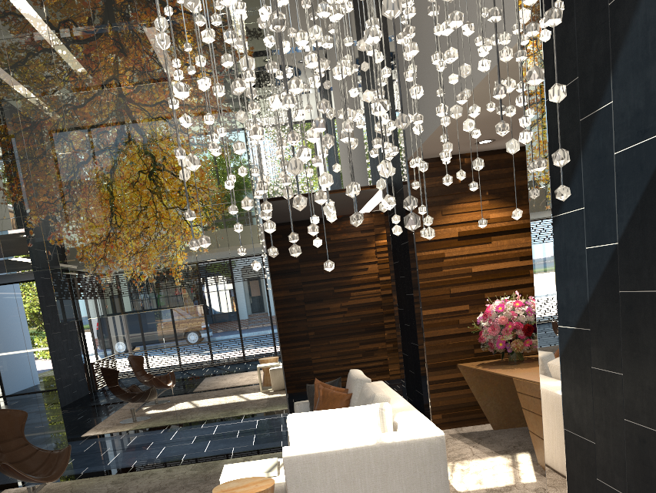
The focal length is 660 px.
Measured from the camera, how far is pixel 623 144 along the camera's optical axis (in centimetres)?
285

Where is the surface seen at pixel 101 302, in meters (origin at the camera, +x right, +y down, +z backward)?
(-2.45, 0.59, -7.23)

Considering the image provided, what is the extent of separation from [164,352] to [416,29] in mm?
4509

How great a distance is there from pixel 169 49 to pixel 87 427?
4.39 metres

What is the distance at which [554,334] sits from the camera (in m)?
3.59

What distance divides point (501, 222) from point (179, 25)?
3.83 meters

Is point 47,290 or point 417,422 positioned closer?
point 417,422

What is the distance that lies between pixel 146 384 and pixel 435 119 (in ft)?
15.4

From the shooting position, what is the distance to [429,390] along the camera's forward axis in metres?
6.96

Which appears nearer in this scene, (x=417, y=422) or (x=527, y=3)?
(x=527, y=3)

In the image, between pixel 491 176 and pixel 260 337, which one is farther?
pixel 260 337

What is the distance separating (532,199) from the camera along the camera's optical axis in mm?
3827

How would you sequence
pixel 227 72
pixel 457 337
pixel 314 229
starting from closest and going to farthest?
pixel 314 229 < pixel 457 337 < pixel 227 72

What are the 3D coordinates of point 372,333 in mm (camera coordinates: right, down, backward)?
(760, 1452, -11273)

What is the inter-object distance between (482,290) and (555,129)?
375 cm

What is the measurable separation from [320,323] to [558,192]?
937 centimetres

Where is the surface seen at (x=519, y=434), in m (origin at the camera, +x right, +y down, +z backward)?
(1.90, 1.81, -6.34)

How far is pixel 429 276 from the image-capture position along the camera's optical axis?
7036 millimetres

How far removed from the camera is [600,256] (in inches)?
120

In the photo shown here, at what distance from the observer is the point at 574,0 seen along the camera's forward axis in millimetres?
3267

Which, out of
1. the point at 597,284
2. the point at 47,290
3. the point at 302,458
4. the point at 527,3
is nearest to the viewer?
the point at 527,3

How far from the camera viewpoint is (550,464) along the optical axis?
12.2 ft

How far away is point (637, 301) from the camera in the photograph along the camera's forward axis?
2742 mm
